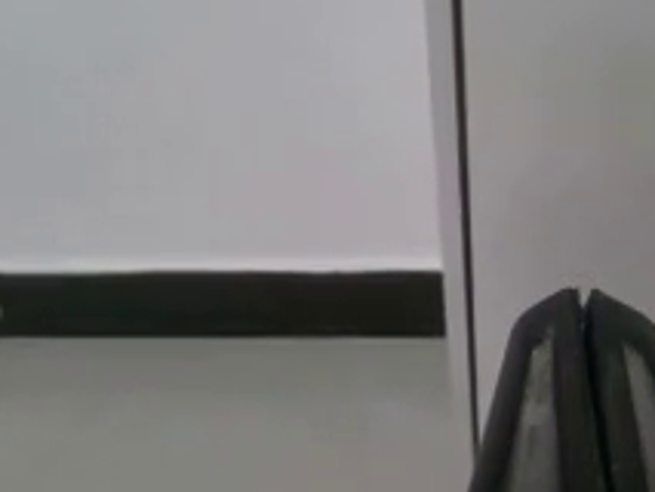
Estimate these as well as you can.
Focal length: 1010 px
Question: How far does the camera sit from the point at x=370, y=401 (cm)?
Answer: 77.9 cm

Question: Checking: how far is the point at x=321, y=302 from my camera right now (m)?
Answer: 0.801 m

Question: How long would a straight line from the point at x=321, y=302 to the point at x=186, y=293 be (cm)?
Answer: 10.4 cm

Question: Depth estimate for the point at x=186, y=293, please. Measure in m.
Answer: 0.812 m

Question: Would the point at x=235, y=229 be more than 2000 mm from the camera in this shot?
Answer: no

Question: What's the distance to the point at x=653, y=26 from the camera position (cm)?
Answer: 34.6 cm

